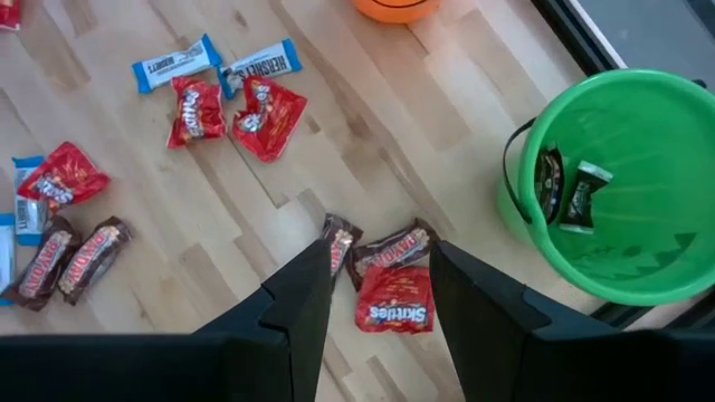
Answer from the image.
Along the gripper's axis, how far is the green basket at x=615, y=190 ahead of the jaws? Reply in plain English.
Approx. 24.3 centimetres.

You're trying to reach the green basket at x=615, y=190. Move left or right? Reply in plain English.
Right, no doubt.

